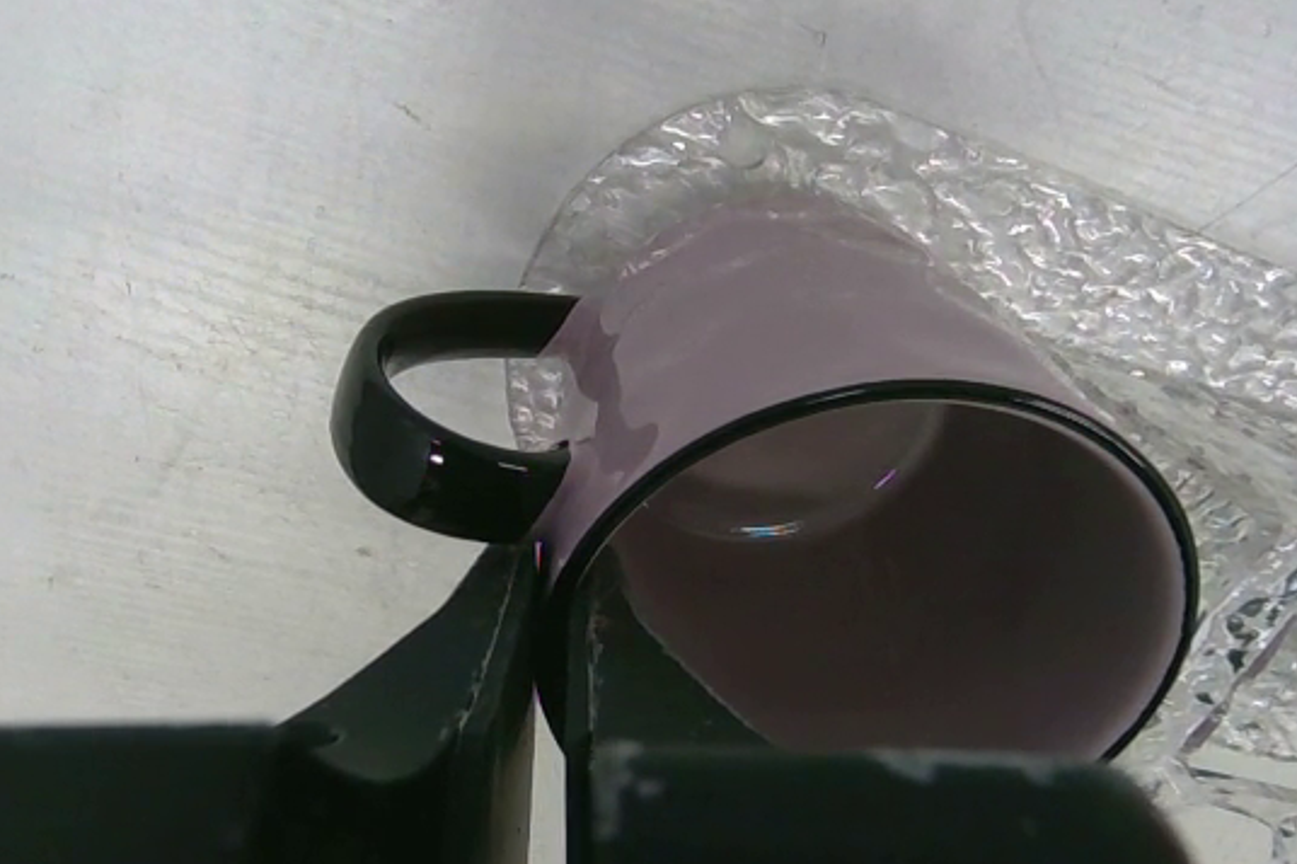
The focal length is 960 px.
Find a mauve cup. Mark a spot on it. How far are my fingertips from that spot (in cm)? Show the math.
Where the fingertips would meet: pixel (558, 560), depth ≈ 14.9 cm
Mauve cup: pixel (862, 511), depth ≈ 20.0 cm
Forward = object depth - fingertip depth = 20.0 - 14.9 = 5.1 cm
Right of the fingertips ≈ 6.2 cm
Down from the fingertips ≈ -0.4 cm
Distance = √(forward² + right² + down²) = √(5.1² + 6.2² + (-0.4)²) = 8.0 cm
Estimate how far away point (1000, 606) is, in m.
0.163
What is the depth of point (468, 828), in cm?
7.0
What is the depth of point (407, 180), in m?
0.188
